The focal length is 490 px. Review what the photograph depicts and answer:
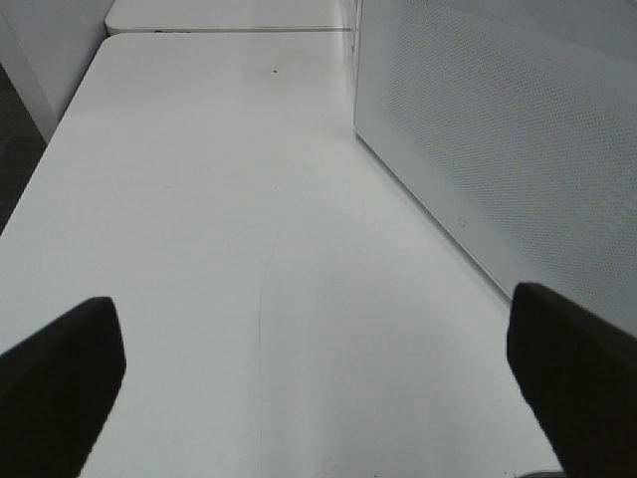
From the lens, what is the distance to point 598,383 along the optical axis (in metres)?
0.089

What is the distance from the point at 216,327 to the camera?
1.299 feet

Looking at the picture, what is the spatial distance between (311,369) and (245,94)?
0.366 metres

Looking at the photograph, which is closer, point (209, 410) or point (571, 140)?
point (571, 140)

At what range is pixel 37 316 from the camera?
405mm

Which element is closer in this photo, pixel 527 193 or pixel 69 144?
pixel 527 193

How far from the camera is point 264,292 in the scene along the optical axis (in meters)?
0.417

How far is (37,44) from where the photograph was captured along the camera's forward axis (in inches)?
21.53

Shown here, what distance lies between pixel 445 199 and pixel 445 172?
2.8cm

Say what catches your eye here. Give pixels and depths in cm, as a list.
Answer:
- table [220, 199]: 49.0 cm

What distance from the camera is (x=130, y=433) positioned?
343 millimetres

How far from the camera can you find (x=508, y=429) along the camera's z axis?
1.123 ft

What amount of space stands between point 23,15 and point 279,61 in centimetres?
29.1

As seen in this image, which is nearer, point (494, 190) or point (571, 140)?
point (571, 140)

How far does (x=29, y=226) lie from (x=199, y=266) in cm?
17.4

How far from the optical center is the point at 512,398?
35.6 centimetres

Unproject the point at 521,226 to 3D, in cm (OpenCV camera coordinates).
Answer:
(14.8, 0.7, 35.7)

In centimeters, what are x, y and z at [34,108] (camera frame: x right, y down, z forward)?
(-32.6, -12.6, 57.3)
